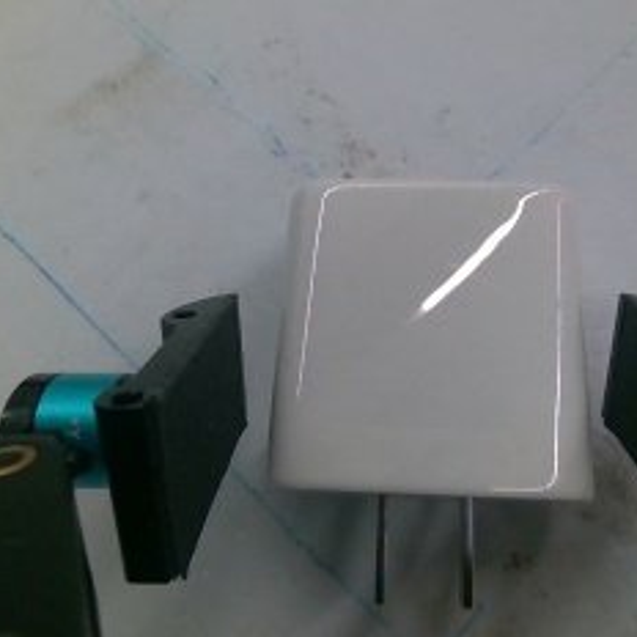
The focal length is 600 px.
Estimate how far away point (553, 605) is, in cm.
10.0
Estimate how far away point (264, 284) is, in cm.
11.9
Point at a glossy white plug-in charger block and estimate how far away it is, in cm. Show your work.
Pixel: (432, 394)
Opposite edges: (431, 492), (438, 185)
Size in pixels = sqrt((438 - 431)^2 + (492 - 185)^2) = 307 px
Actual size ≈ 4.7 cm
Depth = focal length * actual size / size in pixels = 600 * 4.7 / 307 = 9.2 cm
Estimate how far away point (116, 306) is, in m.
0.119
